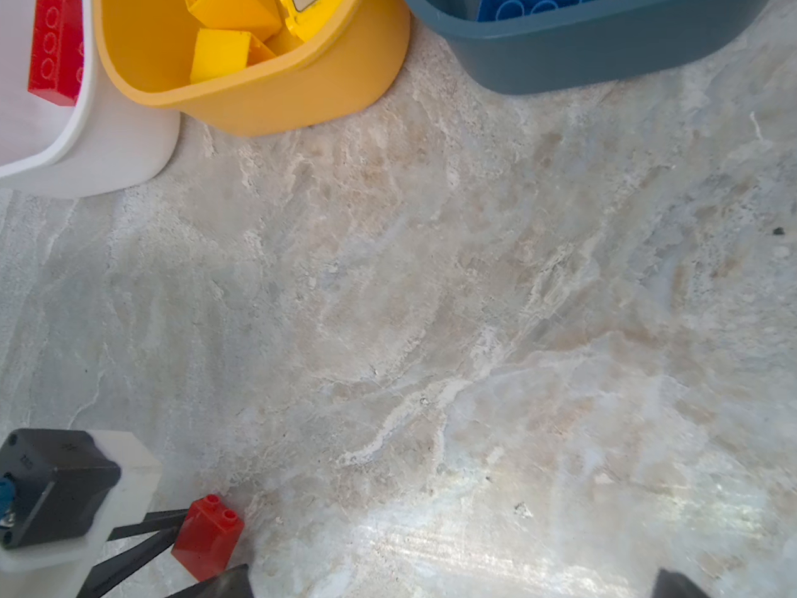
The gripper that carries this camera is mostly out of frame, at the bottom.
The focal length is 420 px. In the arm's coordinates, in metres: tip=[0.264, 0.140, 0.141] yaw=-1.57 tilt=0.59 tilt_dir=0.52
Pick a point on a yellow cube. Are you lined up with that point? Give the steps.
Yellow cube: pixel (226, 51)
Where the gripper would land: (527, 469)
Error right in the image ≈ -0.154 m
Error up in the image ≈ 0.211 m
Image right, in the arm's axes = (cos(yaw), sin(yaw)) = (cos(-1.57), sin(-1.57)) = (0.001, -1.000)
Image up, in the arm's axes = (-sin(yaw), cos(yaw)) = (1.000, 0.001)
Move = error right × image right + error up × image up = -0.154 × (0.001, -1.000) + 0.211 × (1.000, 0.001) = (0.211, 0.154) m
Goal = tip + move = (0.264, 0.140) + (0.211, 0.154) = (0.475, 0.294) m
Length of the move = √(0.211² + 0.154²) = 0.261 m
Lined up (within 0.02 m)? 0.261 ≥ 0.02, so no
